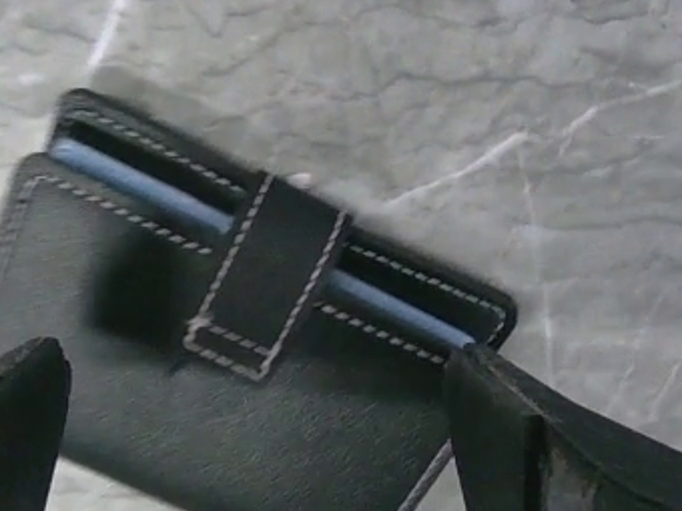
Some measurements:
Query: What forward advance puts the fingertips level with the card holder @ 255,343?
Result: 0.7 inches
